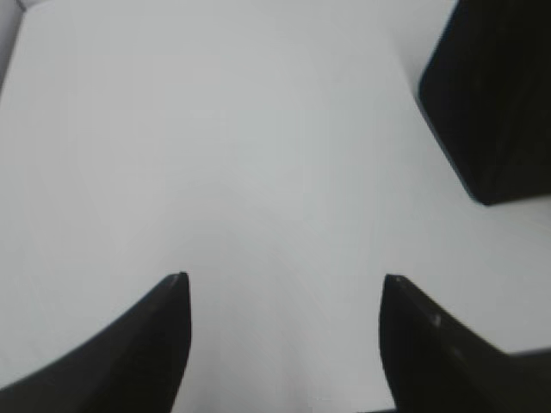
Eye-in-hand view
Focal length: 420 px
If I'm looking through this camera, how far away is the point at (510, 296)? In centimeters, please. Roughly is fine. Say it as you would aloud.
Twenty-eight centimetres.
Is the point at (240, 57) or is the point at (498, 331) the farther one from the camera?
The point at (240, 57).
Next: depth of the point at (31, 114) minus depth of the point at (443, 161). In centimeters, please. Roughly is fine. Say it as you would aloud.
Six centimetres.
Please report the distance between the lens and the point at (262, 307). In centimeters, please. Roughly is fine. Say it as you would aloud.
Twenty-eight centimetres.
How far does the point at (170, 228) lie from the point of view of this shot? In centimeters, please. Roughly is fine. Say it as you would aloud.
Thirty-two centimetres.
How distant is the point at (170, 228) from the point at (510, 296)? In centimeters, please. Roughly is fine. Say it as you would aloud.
Twenty-four centimetres.
